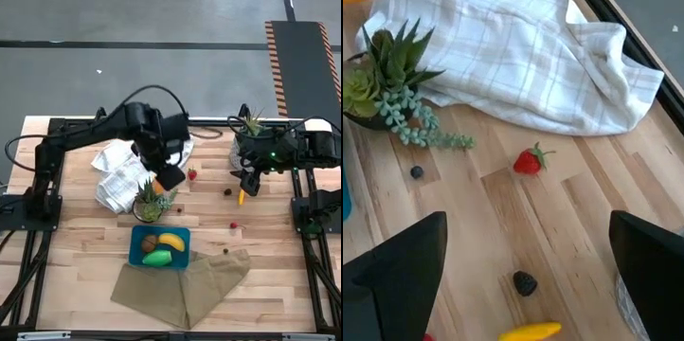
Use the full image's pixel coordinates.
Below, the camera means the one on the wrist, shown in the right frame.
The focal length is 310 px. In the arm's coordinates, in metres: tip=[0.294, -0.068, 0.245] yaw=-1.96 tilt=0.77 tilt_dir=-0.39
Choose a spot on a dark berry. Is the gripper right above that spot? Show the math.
Dark berry: at (524, 282)
Where the gripper would land: (514, 278)
Error right in the image ≈ 0.010 m
Error up in the image ≈ -0.004 m
Image right, in the arm's axes = (cos(yaw), sin(yaw)) = (cos(-1.96), sin(-1.96)) = (-0.379, -0.925)
Image up, in the arm's axes = (-sin(yaw), cos(yaw)) = (0.925, -0.379)
Move = error right × image right + error up × image up = 0.010 × (-0.379, -0.925) + (-0.004) × (0.925, -0.379) = (-0.007, -0.008) m
Goal = tip + move = (0.294, -0.068) + (-0.007, -0.008) = (0.287, -0.076) m
Length of the move = √((-0.007)² + (-0.008)²) = 0.011 m
Lined up (within 0.02 m)? 0.011 < 0.02, so yes
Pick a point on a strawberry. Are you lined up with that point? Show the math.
Strawberry: at (527, 161)
Where the gripper would land: (514, 278)
Error right in the image ≈ 0.016 m
Error up in the image ≈ 0.133 m
Image right, in the arm's axes = (cos(yaw), sin(yaw)) = (cos(-1.96), sin(-1.96)) = (-0.379, -0.925)
Image up, in the arm's axes = (-sin(yaw), cos(yaw)) = (0.925, -0.379)
Move = error right × image right + error up × image up = 0.016 × (-0.379, -0.925) + 0.133 × (0.925, -0.379) = (0.117, -0.065) m
Goal = tip + move = (0.294, -0.068) + (0.117, -0.065) = (0.411, -0.133) m
Length of the move = √(0.117² + (-0.065)²) = 0.134 m
Lined up (within 0.02 m)? 0.134 ≥ 0.02, so no
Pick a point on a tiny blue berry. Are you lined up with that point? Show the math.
Tiny blue berry: at (415, 172)
Where the gripper would land: (514, 278)
Error right in the image ≈ -0.120 m
Error up in the image ≈ 0.122 m
Image right, in the arm's axes = (cos(yaw), sin(yaw)) = (cos(-1.96), sin(-1.96)) = (-0.379, -0.925)
Image up, in the arm's axes = (-sin(yaw), cos(yaw)) = (0.925, -0.379)
Move = error right × image right + error up × image up = -0.120 × (-0.379, -0.925) + 0.122 × (0.925, -0.379) = (0.158, 0.065) m
Goal = tip + move = (0.294, -0.068) + (0.158, 0.065) = (0.452, -0.003) m
Length of the move = √(0.158² + 0.065²) = 0.171 m
Lined up (within 0.02 m)? 0.171 ≥ 0.02, so no
